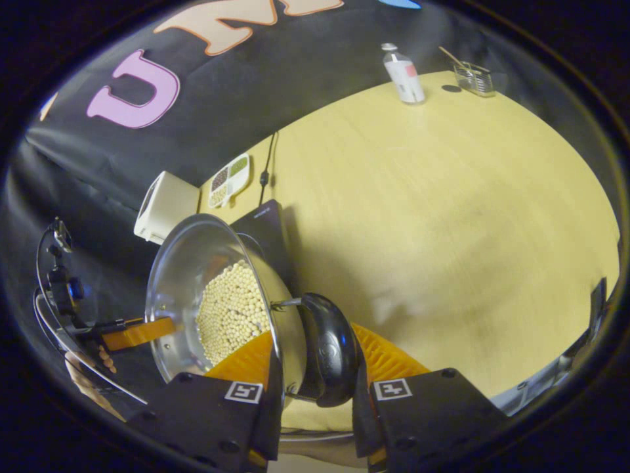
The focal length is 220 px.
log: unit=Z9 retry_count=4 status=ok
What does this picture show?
A robot gripper with orange fingers is holding the black handle of a metal pan or bowl filled with small pale, bean-like pieces over a light wooden table.
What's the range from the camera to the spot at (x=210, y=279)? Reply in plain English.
The distance between the lens and the spot at (x=210, y=279) is 24.4 cm.
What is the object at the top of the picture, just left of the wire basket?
It is a bottle with a pale body.
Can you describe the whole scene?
A fisheye view looks over a light wooden table, with a gripper at the bottom grasping a shiny metal vessel that contains many small pale pieces. A bottle and a small wire basket stand at the far side of the table, and a divided tray sits to the left. Dark fabric with large colourful letters hangs behind it all.
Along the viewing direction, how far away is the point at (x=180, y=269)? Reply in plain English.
By my estimate, the point at (x=180, y=269) is 23.5 cm from the camera.
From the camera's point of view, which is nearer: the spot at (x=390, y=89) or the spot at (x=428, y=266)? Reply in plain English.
Between the spot at (x=390, y=89) and the spot at (x=428, y=266), the one more in the foreground is the spot at (x=428, y=266).
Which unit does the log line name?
The log line names unit Z9.
